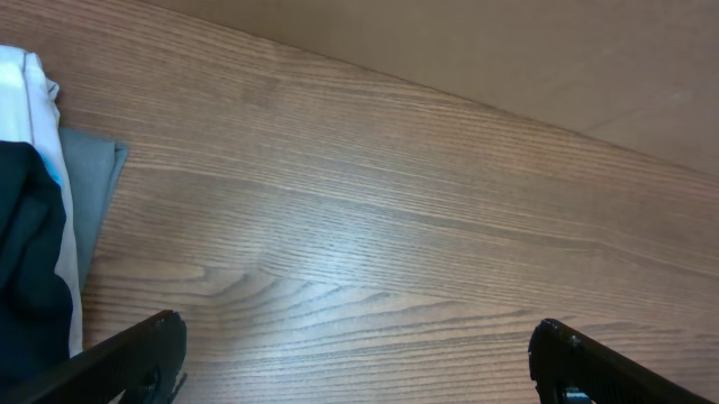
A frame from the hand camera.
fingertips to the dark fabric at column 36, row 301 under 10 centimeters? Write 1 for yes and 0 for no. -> 0
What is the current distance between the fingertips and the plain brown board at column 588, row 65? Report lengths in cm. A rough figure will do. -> 41 centimeters
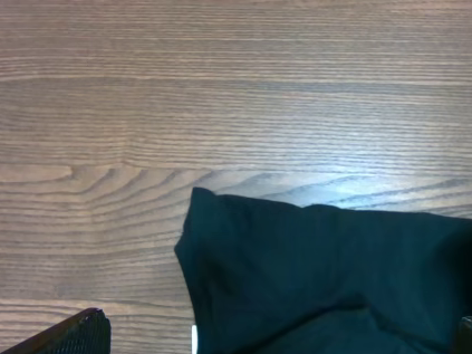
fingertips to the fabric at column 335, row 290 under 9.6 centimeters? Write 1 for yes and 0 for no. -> 0
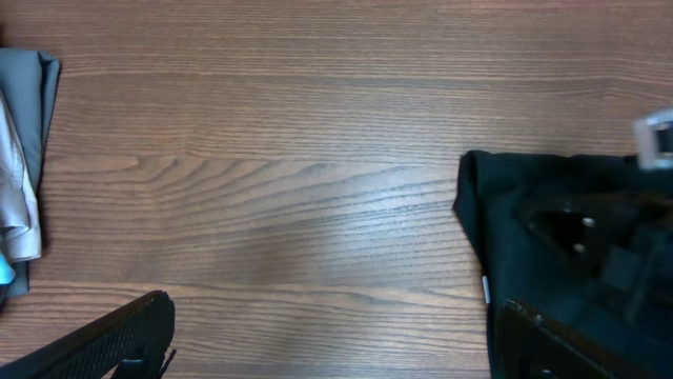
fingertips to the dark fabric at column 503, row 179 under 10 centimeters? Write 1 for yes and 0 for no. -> 0
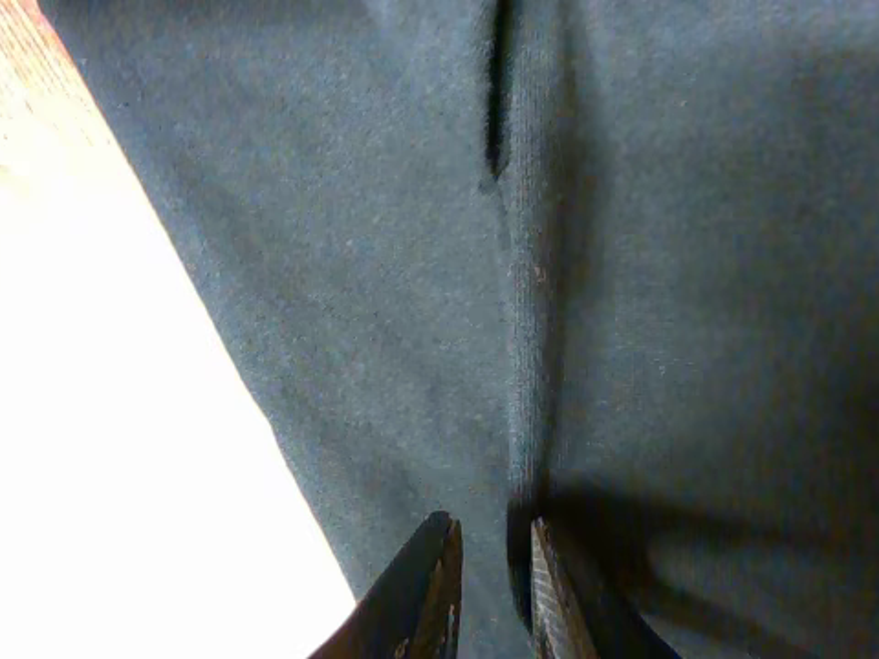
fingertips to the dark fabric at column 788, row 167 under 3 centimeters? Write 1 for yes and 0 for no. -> 0
